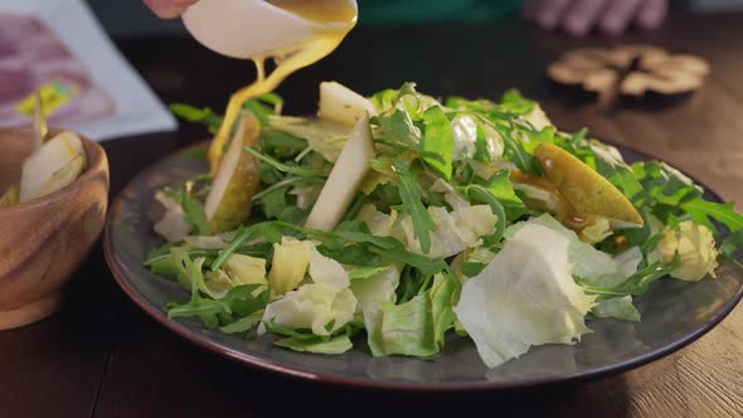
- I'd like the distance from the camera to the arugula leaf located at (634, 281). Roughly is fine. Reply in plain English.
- 617 millimetres or so.
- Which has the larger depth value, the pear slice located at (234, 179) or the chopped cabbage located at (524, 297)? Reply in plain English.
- Farther: the pear slice
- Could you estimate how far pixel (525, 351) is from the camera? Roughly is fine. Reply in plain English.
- 567 millimetres from the camera.
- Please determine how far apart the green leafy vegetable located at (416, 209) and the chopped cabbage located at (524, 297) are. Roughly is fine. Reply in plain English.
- I get 63 millimetres.
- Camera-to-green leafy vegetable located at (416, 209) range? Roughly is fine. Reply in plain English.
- 612 millimetres from the camera.
